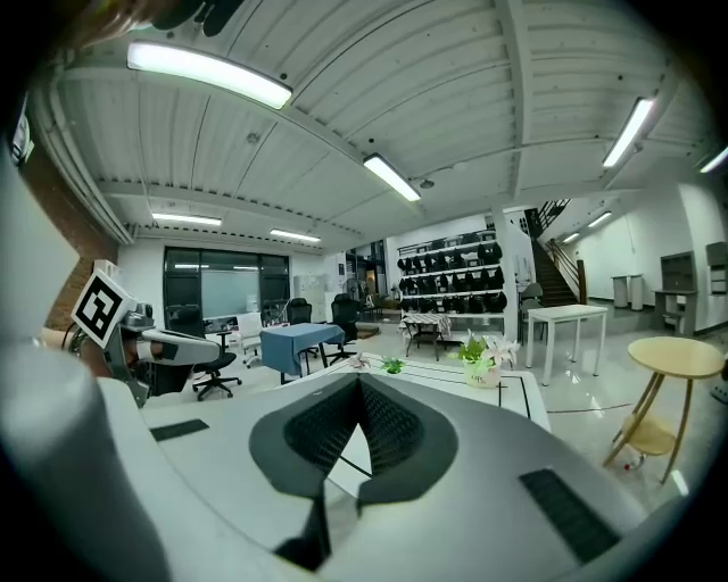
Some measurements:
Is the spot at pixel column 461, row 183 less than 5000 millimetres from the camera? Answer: yep
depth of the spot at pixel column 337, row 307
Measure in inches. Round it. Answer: 119 inches.
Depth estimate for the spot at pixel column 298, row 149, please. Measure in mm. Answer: It's 1663 millimetres away.
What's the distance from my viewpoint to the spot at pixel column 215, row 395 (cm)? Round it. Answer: Depth: 154 centimetres.
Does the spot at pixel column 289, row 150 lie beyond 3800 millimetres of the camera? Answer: nope
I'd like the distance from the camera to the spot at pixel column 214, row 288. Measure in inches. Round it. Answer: Approximately 146 inches.
